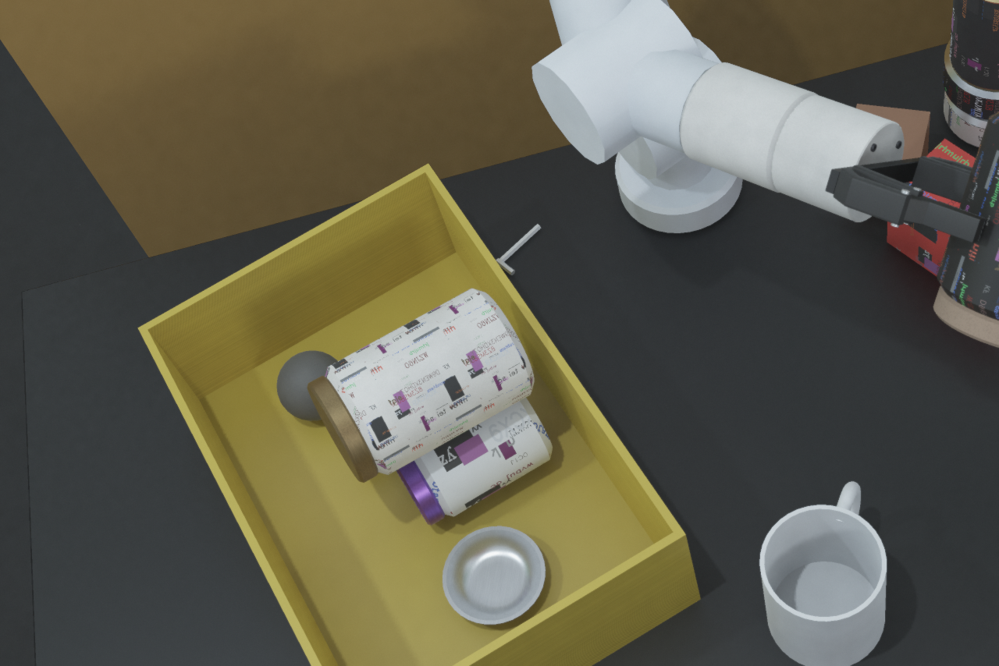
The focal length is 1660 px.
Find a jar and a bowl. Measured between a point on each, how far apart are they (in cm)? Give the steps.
Jar: at (477, 462), depth ~ 122.9 cm
Bowl: at (493, 575), depth ~ 124.5 cm
Gap across the image ~ 8.7 cm
Depth gap = 124.5 - 122.9 = 1.6 cm
Distance = sqrt(gap across the image**2 + depth gap**2) = sqrt(8.7**2 + 1.6**2) = 8.8 cm
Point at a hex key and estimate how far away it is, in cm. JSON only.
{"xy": [515, 249], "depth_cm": 139.3}
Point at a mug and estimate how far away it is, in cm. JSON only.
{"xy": [825, 582], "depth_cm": 119.6}
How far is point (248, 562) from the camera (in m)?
1.30
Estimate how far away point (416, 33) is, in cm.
173.7
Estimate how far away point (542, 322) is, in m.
1.36
